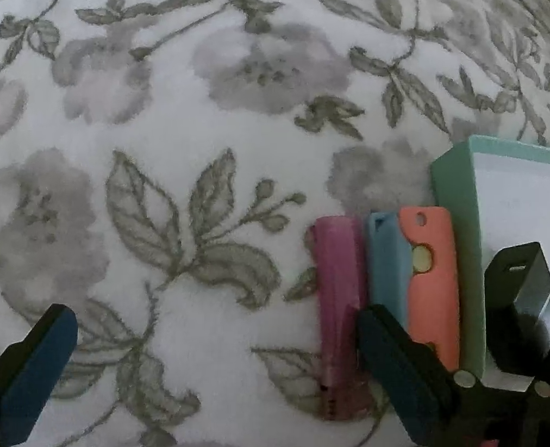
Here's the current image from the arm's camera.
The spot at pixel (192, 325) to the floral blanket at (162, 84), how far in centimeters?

10 cm

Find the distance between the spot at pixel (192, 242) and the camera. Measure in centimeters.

12 cm

